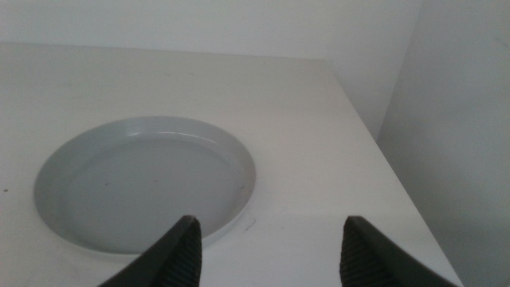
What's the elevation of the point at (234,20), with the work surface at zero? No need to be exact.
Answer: It's 6 cm up.
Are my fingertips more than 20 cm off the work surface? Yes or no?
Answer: No.
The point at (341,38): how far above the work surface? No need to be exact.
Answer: Its height is 4 cm.
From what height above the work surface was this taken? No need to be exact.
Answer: It's 23 cm up.
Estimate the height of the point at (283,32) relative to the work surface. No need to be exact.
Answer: It's 4 cm up.
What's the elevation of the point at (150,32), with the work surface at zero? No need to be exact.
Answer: It's 3 cm up.
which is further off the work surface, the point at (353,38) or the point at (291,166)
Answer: It's the point at (353,38).
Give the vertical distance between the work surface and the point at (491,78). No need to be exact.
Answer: It's 6 cm up.
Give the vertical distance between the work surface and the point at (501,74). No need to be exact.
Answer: Its height is 8 cm.
